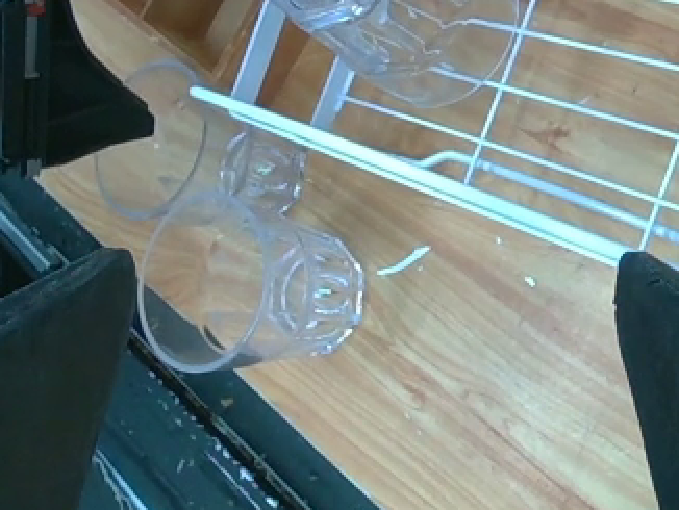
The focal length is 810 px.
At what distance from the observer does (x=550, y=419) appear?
371 mm

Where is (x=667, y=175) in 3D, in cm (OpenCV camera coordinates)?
(14.5, -3.4, 34.5)

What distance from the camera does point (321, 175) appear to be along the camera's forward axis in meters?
0.465

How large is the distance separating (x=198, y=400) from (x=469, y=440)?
0.623 ft

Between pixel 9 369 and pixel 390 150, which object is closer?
pixel 9 369

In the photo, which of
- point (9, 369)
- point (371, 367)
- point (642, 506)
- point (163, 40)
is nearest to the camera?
point (9, 369)

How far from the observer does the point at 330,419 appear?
442 mm

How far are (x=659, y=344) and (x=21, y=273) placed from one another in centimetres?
56.8

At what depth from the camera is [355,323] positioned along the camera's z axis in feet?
1.434

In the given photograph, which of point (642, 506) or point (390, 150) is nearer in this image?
point (642, 506)

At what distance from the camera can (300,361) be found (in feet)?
1.504

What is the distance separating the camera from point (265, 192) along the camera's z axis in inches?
18.88

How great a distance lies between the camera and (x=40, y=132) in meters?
0.384

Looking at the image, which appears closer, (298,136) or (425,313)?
(298,136)

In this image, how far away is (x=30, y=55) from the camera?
0.361m

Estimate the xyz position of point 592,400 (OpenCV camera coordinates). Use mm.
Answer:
(112, 64, 360)

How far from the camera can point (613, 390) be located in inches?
13.97

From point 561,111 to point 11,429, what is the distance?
32.4 centimetres

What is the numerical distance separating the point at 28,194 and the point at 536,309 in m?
0.428

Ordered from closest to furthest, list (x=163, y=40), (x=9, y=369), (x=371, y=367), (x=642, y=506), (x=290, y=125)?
(x=9, y=369)
(x=290, y=125)
(x=642, y=506)
(x=371, y=367)
(x=163, y=40)

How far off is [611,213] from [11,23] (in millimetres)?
276

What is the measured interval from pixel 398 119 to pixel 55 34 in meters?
0.177

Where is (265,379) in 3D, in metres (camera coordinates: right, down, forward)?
(-0.041, 0.069, 0.472)
